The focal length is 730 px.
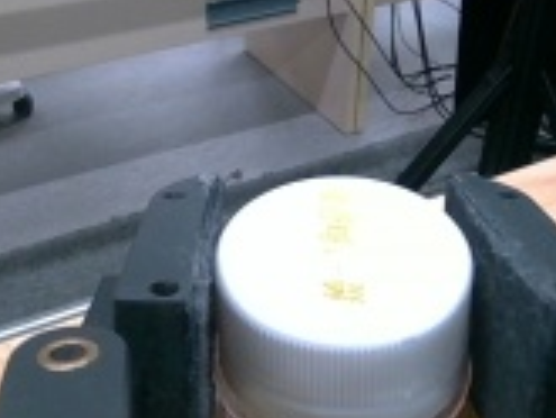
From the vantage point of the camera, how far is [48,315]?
1319 mm

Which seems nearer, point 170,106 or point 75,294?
point 75,294

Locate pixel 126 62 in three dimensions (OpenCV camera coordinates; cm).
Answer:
(-44.6, -43.0, 212.6)

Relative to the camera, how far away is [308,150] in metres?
1.765

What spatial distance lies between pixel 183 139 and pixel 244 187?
0.250 m

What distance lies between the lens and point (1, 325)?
129.8 cm

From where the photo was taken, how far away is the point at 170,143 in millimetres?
1783

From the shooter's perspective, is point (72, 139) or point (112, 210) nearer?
point (112, 210)

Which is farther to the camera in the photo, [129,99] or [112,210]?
[129,99]

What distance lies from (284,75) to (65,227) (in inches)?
31.41

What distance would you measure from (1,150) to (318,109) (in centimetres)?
80.0

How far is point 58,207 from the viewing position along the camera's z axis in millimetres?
1571

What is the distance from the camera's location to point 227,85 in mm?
2020

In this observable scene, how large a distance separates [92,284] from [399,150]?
2.634 feet

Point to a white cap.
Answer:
(342, 261)

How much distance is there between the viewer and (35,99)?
194.8 centimetres

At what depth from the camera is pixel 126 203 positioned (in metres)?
1.582

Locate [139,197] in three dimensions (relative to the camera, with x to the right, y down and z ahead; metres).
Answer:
(-0.305, -0.026, 1.605)
